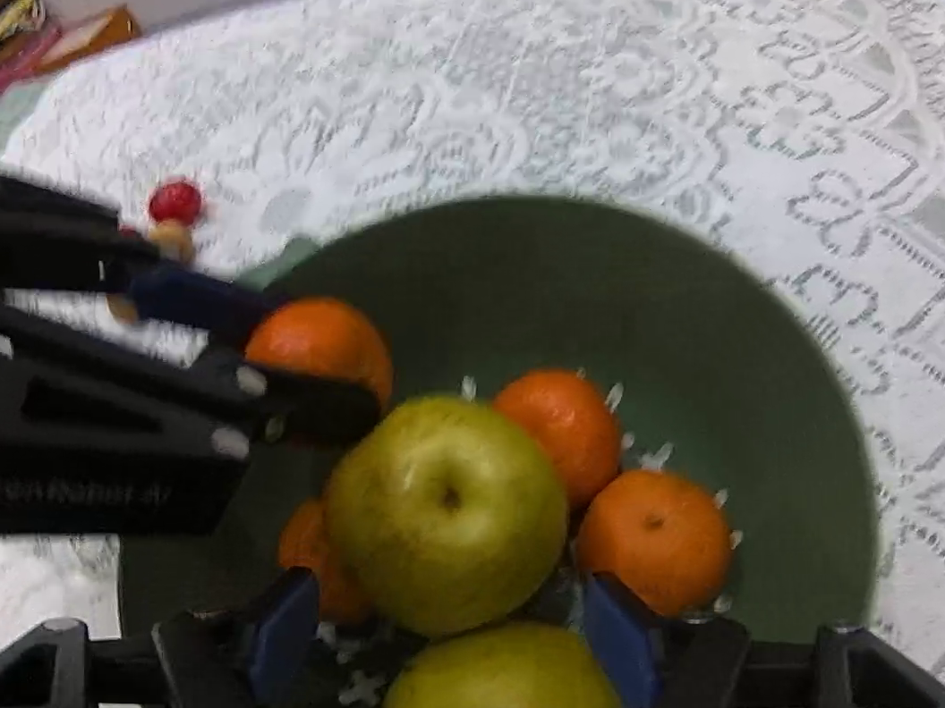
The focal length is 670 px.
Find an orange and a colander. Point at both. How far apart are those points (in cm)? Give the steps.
Orange: pixel (330, 351), depth ≈ 17.8 cm
Colander: pixel (778, 360), depth ≈ 16.4 cm
Offset in the image plane ≈ 12.0 cm
Depth offset = 17.8 - 16.4 = 1.4 cm
Straight-line distance = √(offset in the image plane² + depth offset²) = √(12.0² + 1.4²) = 12.1 cm
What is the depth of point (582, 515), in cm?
21.2
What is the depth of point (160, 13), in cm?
158.4
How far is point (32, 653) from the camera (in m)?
0.07
